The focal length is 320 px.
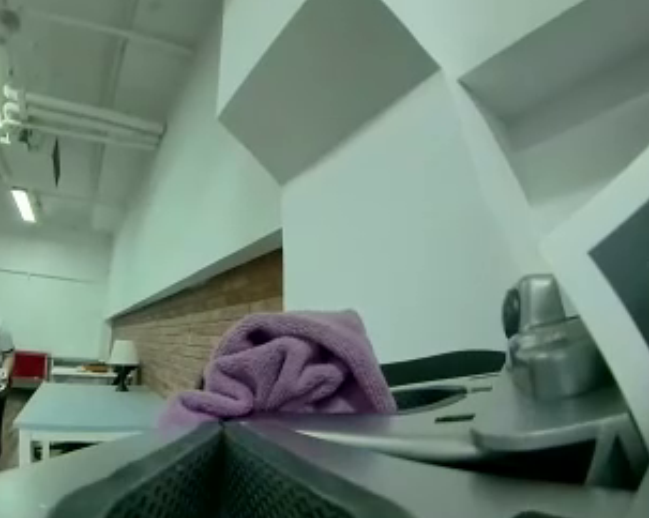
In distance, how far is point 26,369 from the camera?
286.4cm

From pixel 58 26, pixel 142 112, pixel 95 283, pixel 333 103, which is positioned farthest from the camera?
pixel 95 283

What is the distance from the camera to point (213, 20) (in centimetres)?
168.3

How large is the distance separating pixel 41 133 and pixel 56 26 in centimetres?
107.3

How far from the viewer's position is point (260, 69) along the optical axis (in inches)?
21.10

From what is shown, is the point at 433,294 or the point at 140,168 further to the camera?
the point at 140,168

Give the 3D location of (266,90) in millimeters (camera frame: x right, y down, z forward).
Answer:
(-94, -317, 564)

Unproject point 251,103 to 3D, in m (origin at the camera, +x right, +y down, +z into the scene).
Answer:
(-0.130, -0.310, 0.594)

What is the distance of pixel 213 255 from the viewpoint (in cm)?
113.4

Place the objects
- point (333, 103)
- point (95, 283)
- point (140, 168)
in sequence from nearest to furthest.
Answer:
point (333, 103), point (140, 168), point (95, 283)

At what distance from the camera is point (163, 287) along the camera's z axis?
162.6 cm

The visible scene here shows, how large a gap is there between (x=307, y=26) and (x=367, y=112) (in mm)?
166

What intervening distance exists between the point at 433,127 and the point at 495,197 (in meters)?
0.13

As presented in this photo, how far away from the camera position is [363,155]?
544mm

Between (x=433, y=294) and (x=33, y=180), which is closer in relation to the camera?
(x=433, y=294)

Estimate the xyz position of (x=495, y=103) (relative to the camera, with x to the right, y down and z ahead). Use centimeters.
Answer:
(28.5, -24.2, 49.8)

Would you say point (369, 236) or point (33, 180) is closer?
point (369, 236)

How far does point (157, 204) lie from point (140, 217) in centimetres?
66.7

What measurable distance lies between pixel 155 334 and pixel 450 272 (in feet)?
7.37

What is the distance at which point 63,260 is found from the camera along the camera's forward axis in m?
3.49

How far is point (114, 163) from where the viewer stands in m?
2.87

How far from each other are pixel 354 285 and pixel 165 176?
1904mm

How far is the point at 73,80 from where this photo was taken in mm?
1913
